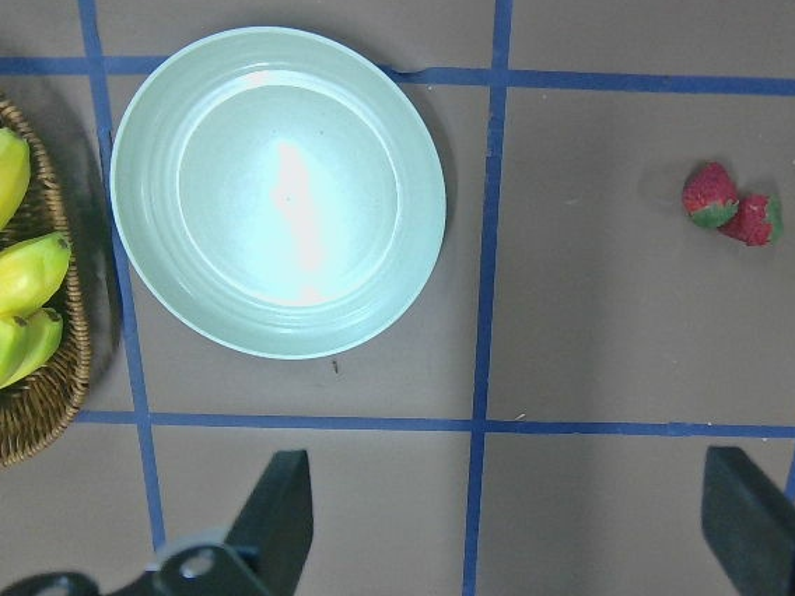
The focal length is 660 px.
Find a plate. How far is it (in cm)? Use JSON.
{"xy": [277, 182], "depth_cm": 40.1}
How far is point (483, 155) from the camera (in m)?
0.404
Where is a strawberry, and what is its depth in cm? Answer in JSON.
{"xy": [710, 192], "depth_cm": 38.8}
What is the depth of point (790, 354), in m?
0.456
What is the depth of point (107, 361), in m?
0.448
